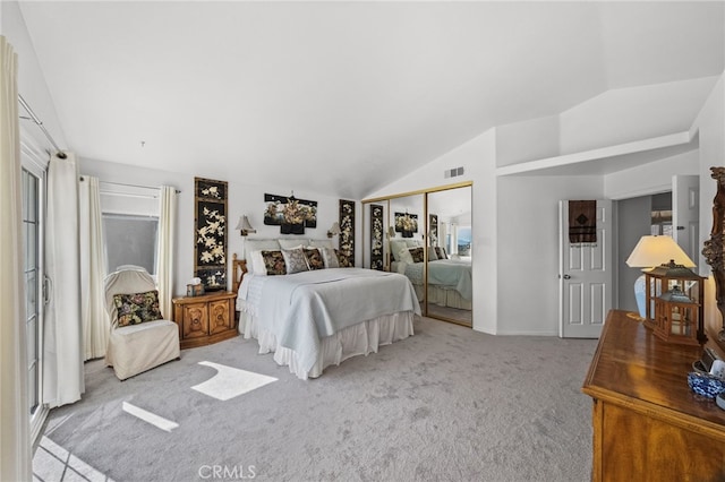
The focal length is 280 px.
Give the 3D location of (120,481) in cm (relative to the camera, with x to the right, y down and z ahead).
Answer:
(-129, 128, 150)

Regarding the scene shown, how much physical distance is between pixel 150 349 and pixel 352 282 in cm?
207

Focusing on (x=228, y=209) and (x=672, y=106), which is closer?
(x=672, y=106)

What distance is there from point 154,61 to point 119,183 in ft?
5.93

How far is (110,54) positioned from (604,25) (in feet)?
12.2

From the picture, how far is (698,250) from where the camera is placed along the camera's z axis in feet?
7.83

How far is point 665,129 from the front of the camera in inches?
117

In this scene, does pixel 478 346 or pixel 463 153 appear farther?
pixel 463 153

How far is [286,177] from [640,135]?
4422mm

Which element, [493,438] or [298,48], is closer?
[493,438]

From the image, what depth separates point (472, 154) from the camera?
4.16 m

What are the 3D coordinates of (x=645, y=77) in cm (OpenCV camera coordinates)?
(286, -166, 285)

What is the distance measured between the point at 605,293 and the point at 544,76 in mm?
2861

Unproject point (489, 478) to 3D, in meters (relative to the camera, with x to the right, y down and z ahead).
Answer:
(0.69, 1.28, 1.52)

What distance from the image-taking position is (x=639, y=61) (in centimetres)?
259

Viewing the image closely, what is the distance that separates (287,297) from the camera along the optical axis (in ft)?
9.50

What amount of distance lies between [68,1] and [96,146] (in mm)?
1694

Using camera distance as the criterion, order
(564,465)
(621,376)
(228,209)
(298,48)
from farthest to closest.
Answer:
(228,209)
(298,48)
(564,465)
(621,376)

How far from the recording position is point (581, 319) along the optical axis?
12.1 feet

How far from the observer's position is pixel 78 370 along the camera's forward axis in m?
2.21

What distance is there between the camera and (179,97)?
245cm

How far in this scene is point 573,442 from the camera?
177 centimetres

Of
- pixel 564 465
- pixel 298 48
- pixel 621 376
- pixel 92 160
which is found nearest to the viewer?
pixel 621 376
